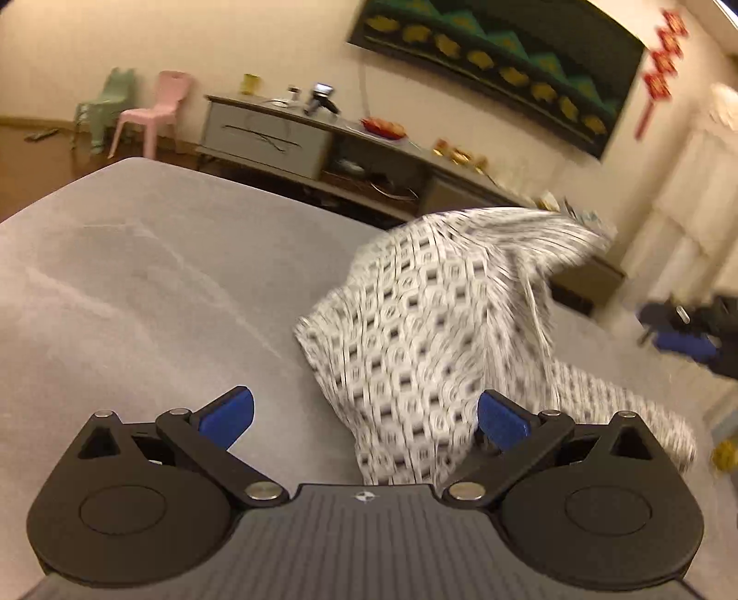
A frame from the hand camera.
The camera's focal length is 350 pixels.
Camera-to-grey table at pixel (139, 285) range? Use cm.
27.5 cm
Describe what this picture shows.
A crumpled patterned cloth lies on a large table in front of a gripper, with a long cabinet and two small chairs in the background.
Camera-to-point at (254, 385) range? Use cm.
24.7 cm
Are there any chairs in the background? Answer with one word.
Yes
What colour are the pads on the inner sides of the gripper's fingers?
The pads are blue.
